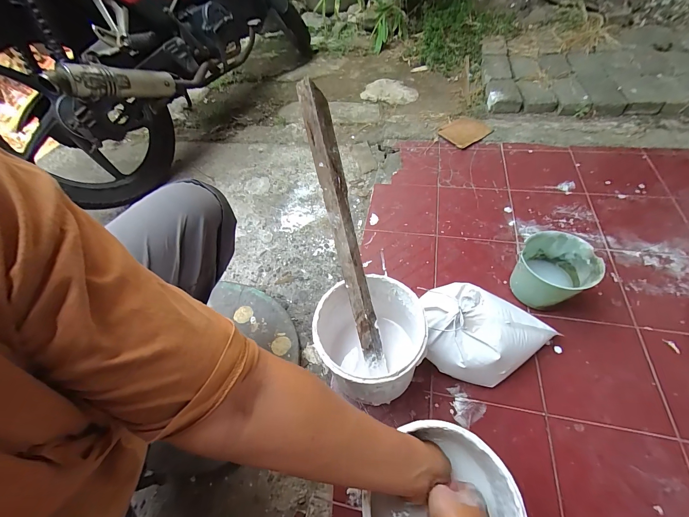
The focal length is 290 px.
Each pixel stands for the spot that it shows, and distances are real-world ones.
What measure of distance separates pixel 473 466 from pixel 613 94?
1.448 metres

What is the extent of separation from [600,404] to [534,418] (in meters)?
0.128

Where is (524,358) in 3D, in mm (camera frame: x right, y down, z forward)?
(342, 189, 559)

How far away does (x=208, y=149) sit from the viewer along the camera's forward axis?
134.8cm

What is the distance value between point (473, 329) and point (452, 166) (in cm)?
63.1

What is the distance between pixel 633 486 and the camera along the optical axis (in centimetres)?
47.4

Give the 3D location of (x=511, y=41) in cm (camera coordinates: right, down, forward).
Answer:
(84.1, -109.4, 147.5)

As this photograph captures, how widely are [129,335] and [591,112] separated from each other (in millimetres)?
1510

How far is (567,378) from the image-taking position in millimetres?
574

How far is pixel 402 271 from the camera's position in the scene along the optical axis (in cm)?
75.1

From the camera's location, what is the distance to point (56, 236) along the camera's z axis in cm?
17.2

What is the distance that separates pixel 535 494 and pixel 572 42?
1.853m

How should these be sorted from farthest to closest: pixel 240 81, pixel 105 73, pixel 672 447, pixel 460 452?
pixel 240 81 > pixel 105 73 > pixel 672 447 > pixel 460 452

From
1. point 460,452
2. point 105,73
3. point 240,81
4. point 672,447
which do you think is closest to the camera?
point 460,452

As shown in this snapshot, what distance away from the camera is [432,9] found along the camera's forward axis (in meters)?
1.784

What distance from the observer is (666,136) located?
3.319 feet

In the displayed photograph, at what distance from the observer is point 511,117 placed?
1.140m

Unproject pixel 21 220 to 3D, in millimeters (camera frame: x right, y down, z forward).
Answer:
(-174, -21, 158)

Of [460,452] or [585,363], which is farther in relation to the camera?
[585,363]

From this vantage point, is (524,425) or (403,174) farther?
(403,174)

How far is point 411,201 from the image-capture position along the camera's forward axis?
0.892 meters

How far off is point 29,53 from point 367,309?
143.9cm

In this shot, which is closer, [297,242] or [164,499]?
[164,499]
